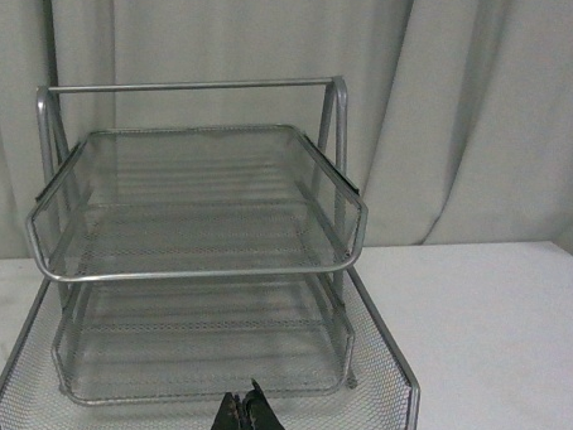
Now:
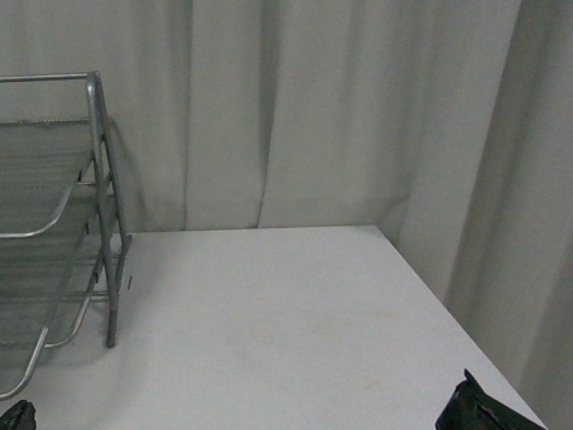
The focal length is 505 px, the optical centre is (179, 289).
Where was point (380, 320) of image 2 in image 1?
hidden
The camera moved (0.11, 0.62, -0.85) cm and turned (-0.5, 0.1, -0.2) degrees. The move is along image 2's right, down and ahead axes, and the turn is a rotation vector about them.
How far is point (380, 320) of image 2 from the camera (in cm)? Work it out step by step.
Match in image 1: hidden, so can't triangulate
Depth ≈ 56.6 cm
